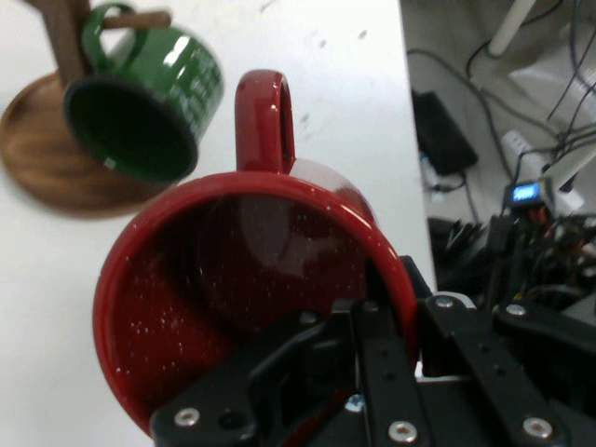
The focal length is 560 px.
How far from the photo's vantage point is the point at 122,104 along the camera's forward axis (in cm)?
36.2

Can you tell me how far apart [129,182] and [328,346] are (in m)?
0.325

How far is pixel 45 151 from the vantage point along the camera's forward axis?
42.9 centimetres

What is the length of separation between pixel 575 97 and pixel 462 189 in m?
0.361

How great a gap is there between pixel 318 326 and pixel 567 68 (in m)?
1.340

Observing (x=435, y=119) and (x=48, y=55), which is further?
(x=435, y=119)

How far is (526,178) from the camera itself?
1.203 metres

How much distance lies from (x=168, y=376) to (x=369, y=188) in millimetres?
328

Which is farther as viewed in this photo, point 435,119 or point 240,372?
point 435,119

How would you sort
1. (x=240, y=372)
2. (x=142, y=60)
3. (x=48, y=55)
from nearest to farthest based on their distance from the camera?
(x=240, y=372), (x=142, y=60), (x=48, y=55)

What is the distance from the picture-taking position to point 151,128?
0.374m

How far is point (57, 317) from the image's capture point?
391 mm

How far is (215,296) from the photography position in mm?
224

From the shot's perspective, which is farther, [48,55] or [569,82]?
[569,82]

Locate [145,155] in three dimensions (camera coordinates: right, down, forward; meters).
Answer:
(-0.103, -0.045, 0.379)

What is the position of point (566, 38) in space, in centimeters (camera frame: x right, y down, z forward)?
(64.2, -44.2, 136.3)

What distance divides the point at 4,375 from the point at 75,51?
0.695 feet

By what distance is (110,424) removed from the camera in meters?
0.369

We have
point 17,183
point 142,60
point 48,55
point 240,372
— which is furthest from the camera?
point 48,55

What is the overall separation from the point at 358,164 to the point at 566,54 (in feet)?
3.390

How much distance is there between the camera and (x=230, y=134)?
19.26 inches

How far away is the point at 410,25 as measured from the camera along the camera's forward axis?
1380mm

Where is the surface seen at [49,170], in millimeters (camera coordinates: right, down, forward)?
(-185, -39, 423)
